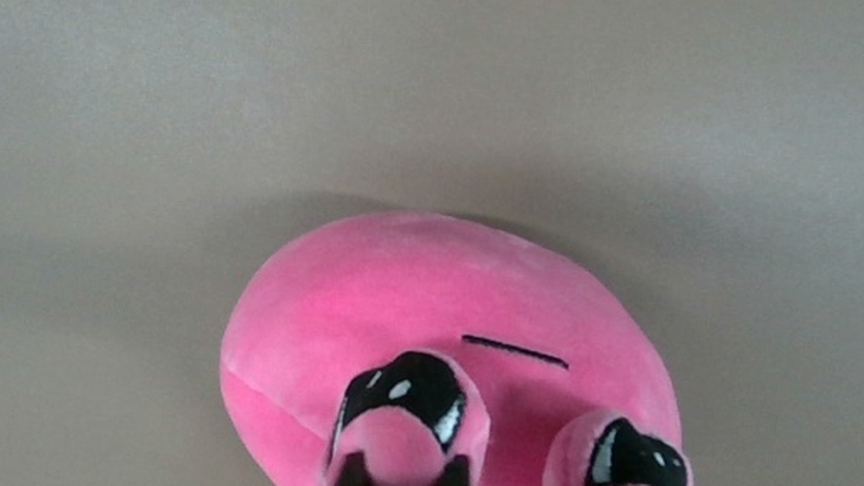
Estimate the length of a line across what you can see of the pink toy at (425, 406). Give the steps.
Physical size: about 17.1 cm
Edge pixels: (226, 405), (675, 408)
Size in pixels = sqrt((675 - 226)^2 + (408 - 405)^2) = 449 px
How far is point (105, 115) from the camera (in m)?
0.303
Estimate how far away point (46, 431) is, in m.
0.334
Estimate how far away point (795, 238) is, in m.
0.340
